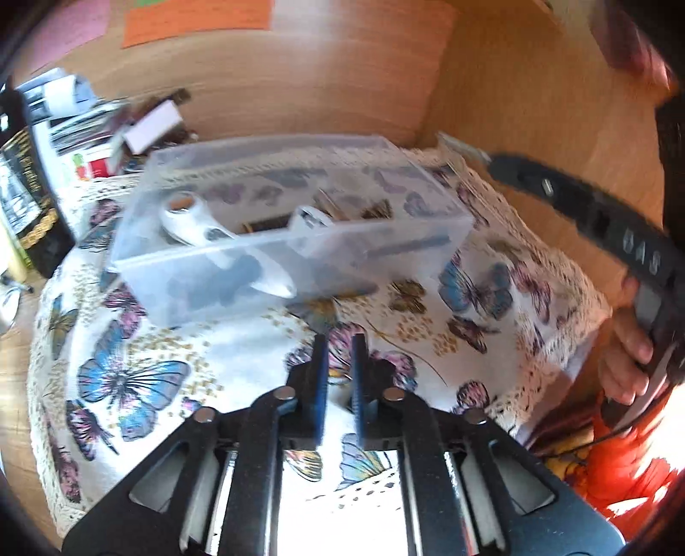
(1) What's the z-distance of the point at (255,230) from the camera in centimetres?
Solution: Around 22 cm
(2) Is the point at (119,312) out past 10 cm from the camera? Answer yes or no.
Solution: Yes
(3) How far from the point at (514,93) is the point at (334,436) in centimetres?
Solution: Around 46 cm
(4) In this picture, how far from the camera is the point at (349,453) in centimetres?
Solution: Around 13 cm
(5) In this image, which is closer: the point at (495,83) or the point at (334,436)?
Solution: The point at (334,436)
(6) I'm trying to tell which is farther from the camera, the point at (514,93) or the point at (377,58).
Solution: The point at (377,58)
